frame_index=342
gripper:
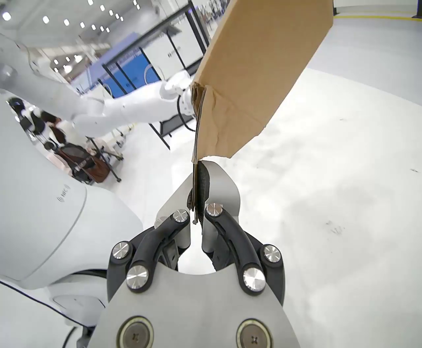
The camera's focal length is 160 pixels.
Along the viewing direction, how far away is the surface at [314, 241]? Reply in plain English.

238 millimeters.

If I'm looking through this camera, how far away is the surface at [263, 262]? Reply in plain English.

Looks like 68 millimeters.

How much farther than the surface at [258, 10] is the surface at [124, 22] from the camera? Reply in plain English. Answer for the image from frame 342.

It's 3977 millimeters farther away.

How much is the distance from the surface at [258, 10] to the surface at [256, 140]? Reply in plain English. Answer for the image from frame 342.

That's roughly 399 millimeters.

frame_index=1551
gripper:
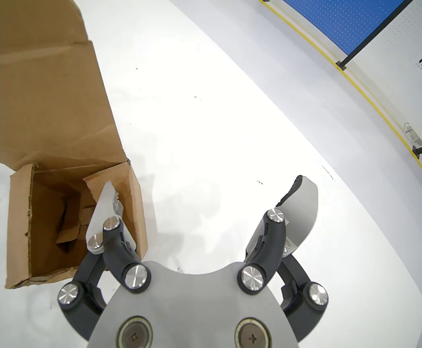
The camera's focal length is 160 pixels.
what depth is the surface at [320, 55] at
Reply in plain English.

Maybe 1770 millimeters.

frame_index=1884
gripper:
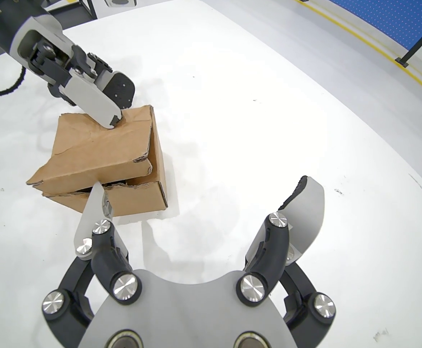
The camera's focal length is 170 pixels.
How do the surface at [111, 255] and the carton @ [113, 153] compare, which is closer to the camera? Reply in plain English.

The surface at [111, 255] is closest.

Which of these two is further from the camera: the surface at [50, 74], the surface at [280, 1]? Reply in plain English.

That would be the surface at [280, 1].

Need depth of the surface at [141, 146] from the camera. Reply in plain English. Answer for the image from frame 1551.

The surface at [141, 146] sits about 222 millimeters away.

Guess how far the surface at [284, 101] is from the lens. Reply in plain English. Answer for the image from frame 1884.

The surface at [284, 101] sits about 293 millimeters away.

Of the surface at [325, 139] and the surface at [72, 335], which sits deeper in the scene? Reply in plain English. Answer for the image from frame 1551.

I'd go with the surface at [325, 139].

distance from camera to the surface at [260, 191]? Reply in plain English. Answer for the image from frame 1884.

Roughly 222 millimeters from the viewpoint.

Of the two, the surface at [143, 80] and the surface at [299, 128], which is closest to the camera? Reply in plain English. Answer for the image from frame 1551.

The surface at [143, 80] sits closer.

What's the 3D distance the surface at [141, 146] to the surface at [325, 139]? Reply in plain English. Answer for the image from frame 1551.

Looks like 1624 millimeters.

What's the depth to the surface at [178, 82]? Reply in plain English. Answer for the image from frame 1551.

Around 272 millimeters.

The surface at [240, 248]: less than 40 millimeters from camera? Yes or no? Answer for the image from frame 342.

No.

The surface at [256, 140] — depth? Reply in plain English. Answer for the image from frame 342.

It's about 448 millimeters away.

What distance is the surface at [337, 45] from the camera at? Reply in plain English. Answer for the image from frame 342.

Maybe 1702 millimeters.

